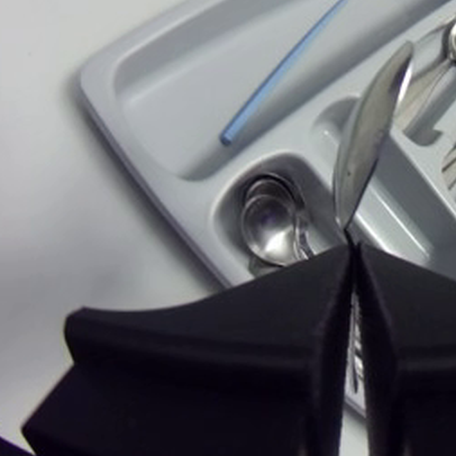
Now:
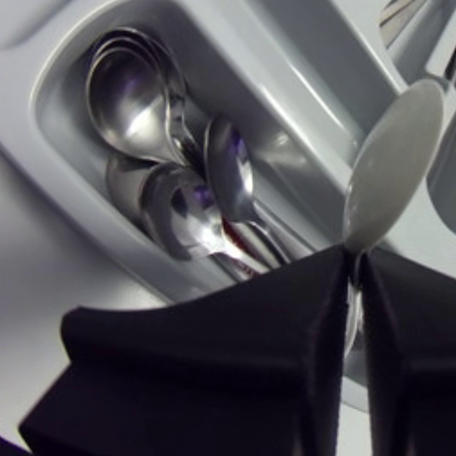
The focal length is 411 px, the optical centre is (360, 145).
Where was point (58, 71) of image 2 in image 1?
[225, 199]
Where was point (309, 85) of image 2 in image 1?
[394, 213]
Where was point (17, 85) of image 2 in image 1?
[201, 206]
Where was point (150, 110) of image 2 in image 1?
[284, 233]
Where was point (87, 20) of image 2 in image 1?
[247, 170]
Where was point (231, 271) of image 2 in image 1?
hidden
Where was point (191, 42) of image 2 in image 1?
[313, 186]
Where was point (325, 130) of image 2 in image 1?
[406, 246]
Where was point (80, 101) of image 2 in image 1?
[234, 218]
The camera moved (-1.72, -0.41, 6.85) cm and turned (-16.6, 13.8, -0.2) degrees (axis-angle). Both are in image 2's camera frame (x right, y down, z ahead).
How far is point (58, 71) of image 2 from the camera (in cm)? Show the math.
In image 1: (225, 199)
Lens distortion: too large to triangulate
Depth ≈ 9.5 cm
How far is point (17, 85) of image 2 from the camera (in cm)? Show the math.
In image 1: (201, 206)
Lens distortion: too large to triangulate
Depth ≈ 7.9 cm
